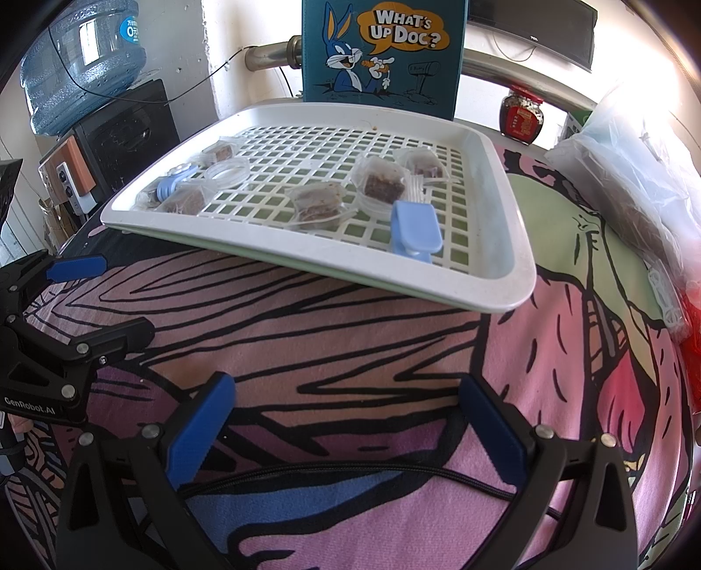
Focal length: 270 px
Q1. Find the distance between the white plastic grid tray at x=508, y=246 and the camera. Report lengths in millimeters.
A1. It's roughly 118 millimeters from the lens.

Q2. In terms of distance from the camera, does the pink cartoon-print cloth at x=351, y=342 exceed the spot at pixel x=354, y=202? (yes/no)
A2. No

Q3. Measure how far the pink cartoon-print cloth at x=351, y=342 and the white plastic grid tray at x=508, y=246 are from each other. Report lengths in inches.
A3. Roughly 3.7 inches in a straight line.

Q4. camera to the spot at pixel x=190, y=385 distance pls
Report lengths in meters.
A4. Looks like 0.110 meters.

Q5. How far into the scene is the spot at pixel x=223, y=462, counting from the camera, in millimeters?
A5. The spot at pixel x=223, y=462 sits about 90 millimeters away.

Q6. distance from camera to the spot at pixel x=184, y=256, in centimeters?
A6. The camera is 16.2 centimeters from the spot at pixel x=184, y=256.

